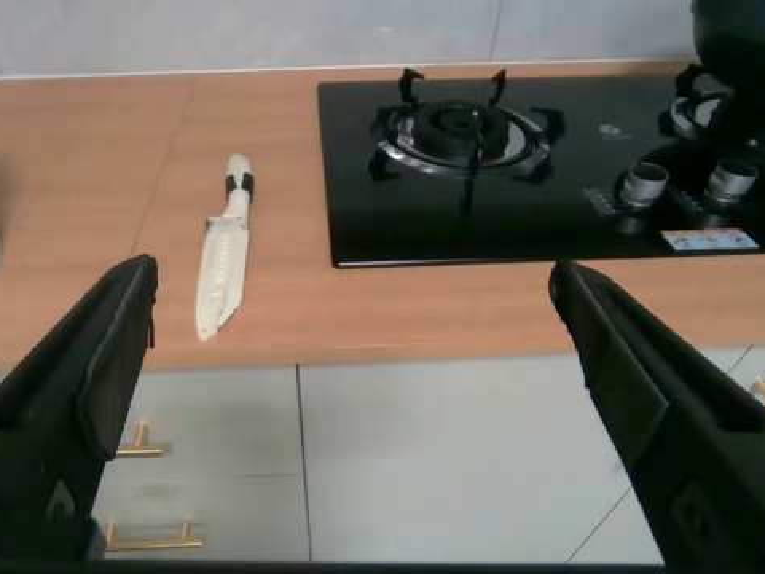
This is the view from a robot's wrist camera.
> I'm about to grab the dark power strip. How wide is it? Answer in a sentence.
I can't answer that: there isn't a dark power strip in the photo.
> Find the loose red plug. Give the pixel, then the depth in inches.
I can't see the loose red plug here.
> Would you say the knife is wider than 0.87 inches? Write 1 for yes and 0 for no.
1
